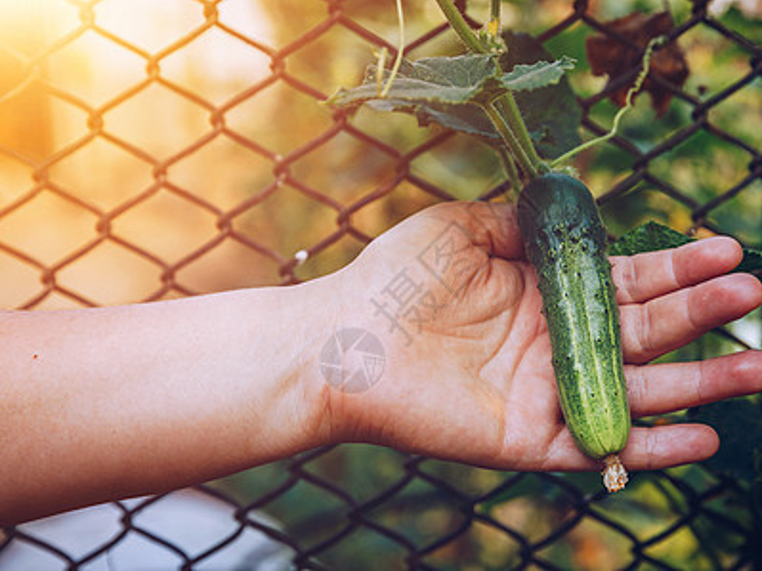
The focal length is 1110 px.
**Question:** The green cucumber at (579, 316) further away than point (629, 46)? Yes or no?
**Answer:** No.

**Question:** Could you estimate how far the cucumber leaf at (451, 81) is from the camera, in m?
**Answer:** 0.426 m.

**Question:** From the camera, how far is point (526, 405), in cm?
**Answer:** 49.7 cm.

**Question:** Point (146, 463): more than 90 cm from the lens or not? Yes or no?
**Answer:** No.

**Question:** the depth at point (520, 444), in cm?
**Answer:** 49.0 cm.

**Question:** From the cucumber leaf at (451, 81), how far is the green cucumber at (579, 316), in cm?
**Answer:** 11.1 cm.

